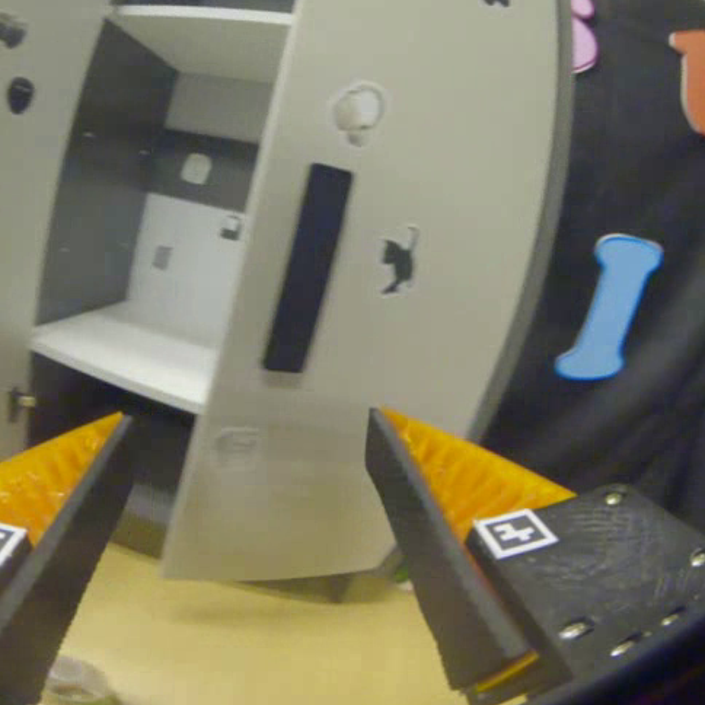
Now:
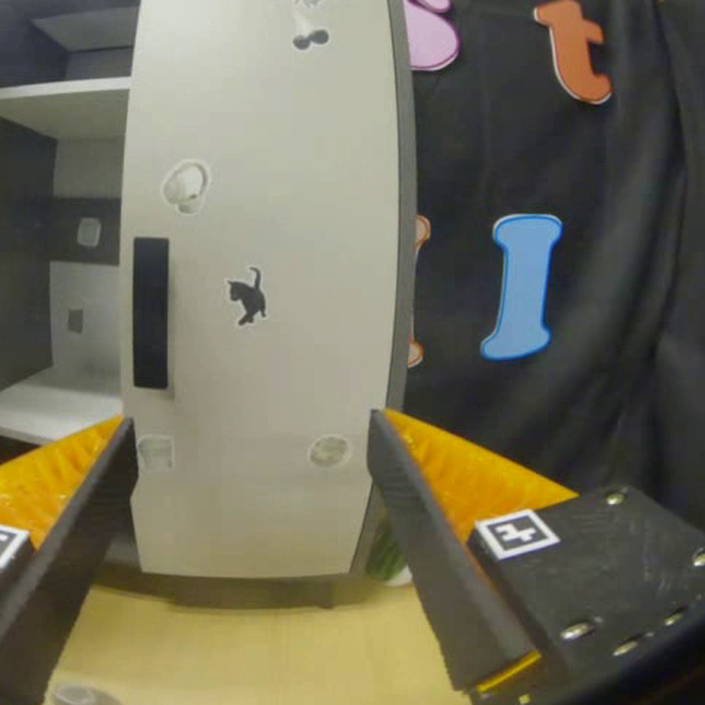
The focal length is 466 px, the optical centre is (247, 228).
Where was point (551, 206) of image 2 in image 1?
[655, 233]
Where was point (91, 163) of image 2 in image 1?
[210, 102]
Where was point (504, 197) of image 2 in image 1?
[614, 215]
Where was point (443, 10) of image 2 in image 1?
[586, 17]
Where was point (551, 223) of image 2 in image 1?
[652, 250]
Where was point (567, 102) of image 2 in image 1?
[687, 134]
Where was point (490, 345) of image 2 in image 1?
[565, 363]
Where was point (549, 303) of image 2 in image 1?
[631, 332]
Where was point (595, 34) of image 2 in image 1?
out of view
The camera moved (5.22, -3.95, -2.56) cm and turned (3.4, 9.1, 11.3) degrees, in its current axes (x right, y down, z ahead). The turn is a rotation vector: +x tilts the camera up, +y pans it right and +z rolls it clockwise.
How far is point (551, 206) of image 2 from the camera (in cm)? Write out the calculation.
Match in image 1: (655, 233)
Lens distortion: too large to triangulate
Depth by eye ≈ 76.1 cm
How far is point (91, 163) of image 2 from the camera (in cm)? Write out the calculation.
Match in image 1: (210, 102)
Lens distortion: too large to triangulate
Depth by eye ≈ 72.0 cm
